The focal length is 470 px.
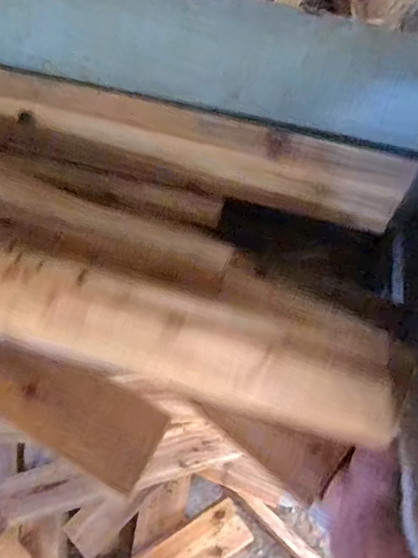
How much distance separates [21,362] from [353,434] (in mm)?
258

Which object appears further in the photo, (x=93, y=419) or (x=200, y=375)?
(x=93, y=419)

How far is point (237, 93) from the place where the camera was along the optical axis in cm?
38.0

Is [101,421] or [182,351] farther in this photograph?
[101,421]

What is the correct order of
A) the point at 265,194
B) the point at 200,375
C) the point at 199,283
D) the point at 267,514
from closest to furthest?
the point at 200,375 < the point at 199,283 < the point at 265,194 < the point at 267,514

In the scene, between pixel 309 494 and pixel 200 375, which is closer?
pixel 200 375

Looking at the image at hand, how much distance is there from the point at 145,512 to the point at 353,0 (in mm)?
1049

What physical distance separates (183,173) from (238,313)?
152 mm

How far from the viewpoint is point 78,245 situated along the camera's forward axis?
368 mm

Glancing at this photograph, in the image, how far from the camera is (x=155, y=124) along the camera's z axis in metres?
0.42

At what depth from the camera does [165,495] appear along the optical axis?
77.1 centimetres

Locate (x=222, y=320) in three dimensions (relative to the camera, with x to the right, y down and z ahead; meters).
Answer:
(0.009, 0.029, 0.355)

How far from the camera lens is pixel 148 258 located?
1.251ft

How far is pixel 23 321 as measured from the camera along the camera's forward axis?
0.33 meters

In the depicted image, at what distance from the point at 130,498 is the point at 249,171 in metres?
0.54

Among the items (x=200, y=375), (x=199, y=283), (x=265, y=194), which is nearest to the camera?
(x=200, y=375)

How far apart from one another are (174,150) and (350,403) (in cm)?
25.3

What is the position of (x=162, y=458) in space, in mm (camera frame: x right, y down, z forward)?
(-68, 250, 688)

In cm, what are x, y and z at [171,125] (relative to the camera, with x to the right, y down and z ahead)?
(-3.5, -13.9, 41.7)

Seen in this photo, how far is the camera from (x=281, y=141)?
0.41 metres

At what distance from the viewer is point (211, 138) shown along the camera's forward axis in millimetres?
421

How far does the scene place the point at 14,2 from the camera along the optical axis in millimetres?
334
